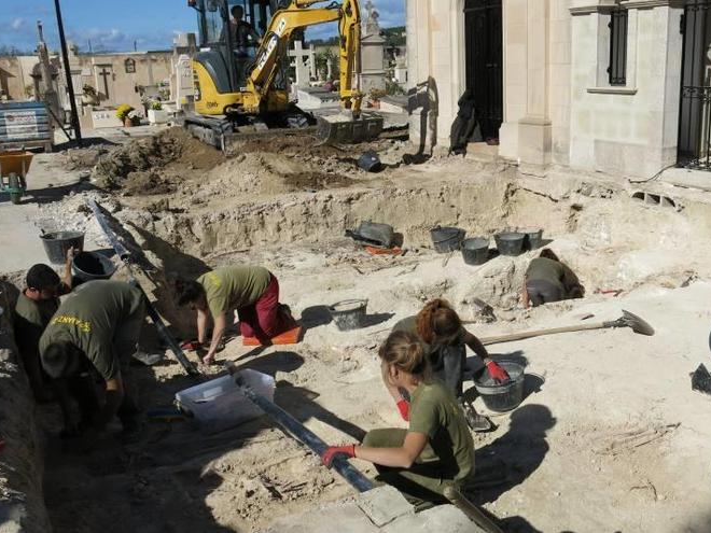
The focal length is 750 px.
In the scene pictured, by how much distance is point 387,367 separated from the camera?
4.21 metres

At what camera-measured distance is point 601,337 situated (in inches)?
294

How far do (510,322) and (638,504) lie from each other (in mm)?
3544

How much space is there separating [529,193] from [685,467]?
28.1 feet

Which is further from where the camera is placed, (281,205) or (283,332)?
(281,205)

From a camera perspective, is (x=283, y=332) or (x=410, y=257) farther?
(x=410, y=257)

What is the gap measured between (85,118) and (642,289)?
22972 mm

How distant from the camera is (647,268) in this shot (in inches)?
389

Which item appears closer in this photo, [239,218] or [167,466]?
[167,466]

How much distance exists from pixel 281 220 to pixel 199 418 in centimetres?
654

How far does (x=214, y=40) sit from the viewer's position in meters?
16.8

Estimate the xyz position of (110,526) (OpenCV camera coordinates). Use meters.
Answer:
(-1.59, 1.69, 4.99)

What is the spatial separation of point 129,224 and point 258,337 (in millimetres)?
3714

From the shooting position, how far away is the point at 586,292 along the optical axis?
34.2 ft

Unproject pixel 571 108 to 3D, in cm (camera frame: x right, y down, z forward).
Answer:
(360, -264, 1233)

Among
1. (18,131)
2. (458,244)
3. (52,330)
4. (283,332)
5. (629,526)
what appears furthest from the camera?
(18,131)

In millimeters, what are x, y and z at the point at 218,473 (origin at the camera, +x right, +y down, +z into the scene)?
(-1024, 1548, 5684)

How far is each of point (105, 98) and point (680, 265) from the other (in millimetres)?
35031

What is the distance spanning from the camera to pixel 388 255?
12.1 meters

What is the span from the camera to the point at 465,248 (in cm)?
1123

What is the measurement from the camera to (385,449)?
13.6 feet

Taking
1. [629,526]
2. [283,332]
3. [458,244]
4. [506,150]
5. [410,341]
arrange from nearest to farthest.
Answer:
[410,341]
[629,526]
[283,332]
[458,244]
[506,150]

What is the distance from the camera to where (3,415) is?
5.20 meters
